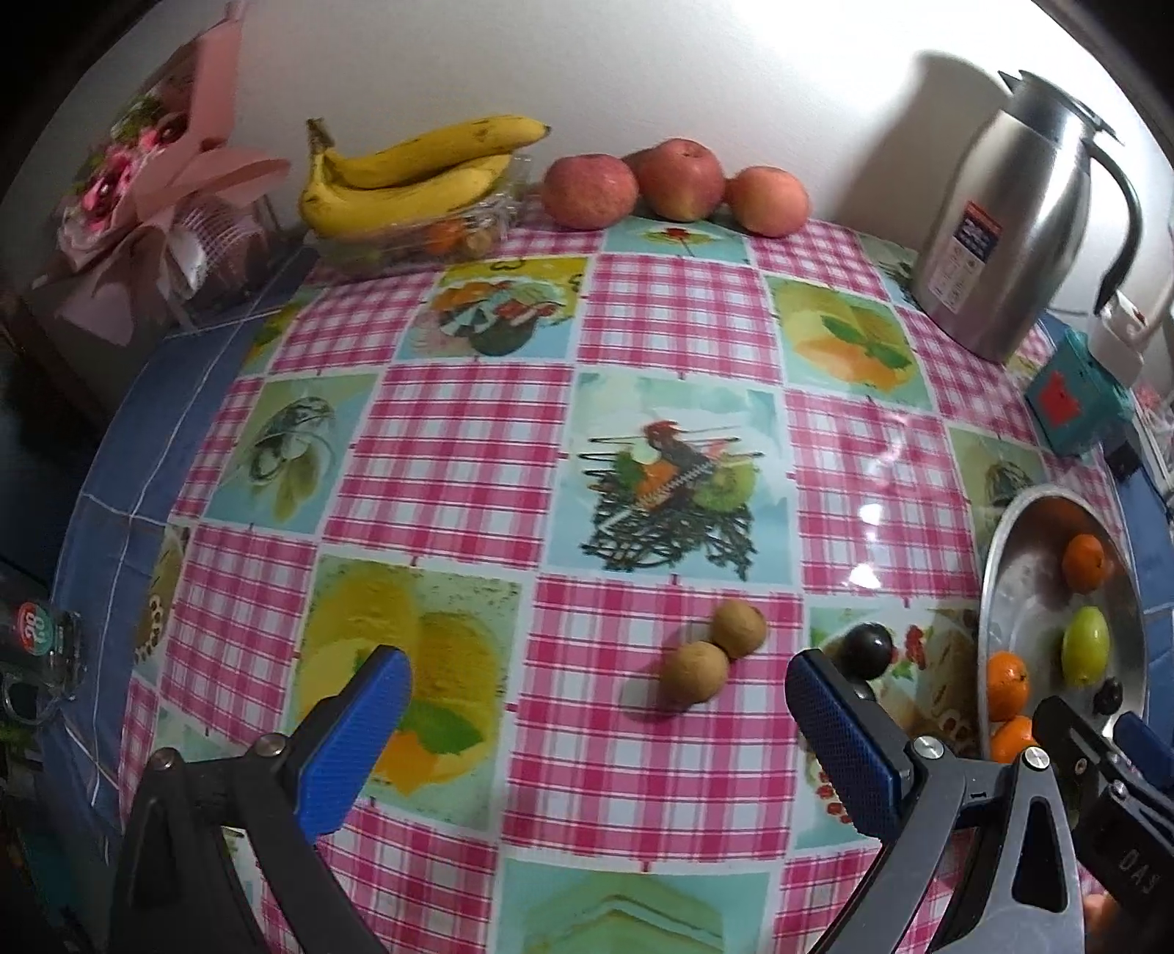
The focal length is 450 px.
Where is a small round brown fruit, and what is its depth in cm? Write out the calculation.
Pixel: (735, 627)
Endpoints: (719, 646), (756, 607)
Size in the image = sqrt((756 - 719)^2 + (646 - 607)^2) = 54 px
Physical size ≈ 2.1 cm
Distance = focal length * physical size / size in the image = 450 * 2.1 / 54 = 17.5 cm
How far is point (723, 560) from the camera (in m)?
0.200
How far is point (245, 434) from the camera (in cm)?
24.8
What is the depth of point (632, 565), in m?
0.202
